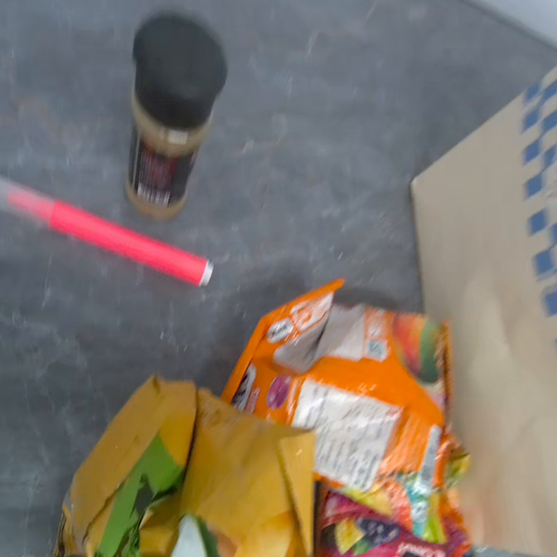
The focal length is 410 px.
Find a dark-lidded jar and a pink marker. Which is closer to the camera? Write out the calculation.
Dark-lidded jar: at (179, 54), depth ≈ 17.4 cm
Pink marker: at (5, 196), depth ≈ 22.7 cm
Comparison: 17.4 < 22.7
Answer: dark-lidded jar
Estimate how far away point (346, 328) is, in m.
0.244
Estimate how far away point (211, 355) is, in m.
0.259
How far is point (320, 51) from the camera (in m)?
0.361
